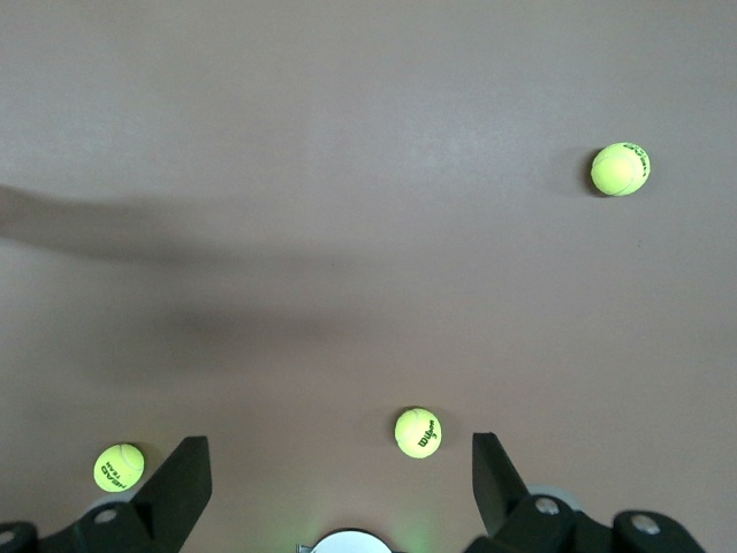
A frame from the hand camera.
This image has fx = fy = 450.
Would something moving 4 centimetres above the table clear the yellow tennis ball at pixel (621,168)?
No.
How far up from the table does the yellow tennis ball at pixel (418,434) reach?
6.2 centimetres.
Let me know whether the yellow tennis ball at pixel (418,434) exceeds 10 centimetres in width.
No.
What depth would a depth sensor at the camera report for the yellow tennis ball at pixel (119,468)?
65.5 centimetres.
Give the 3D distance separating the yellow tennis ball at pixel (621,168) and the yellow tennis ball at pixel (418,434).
44.0 centimetres.
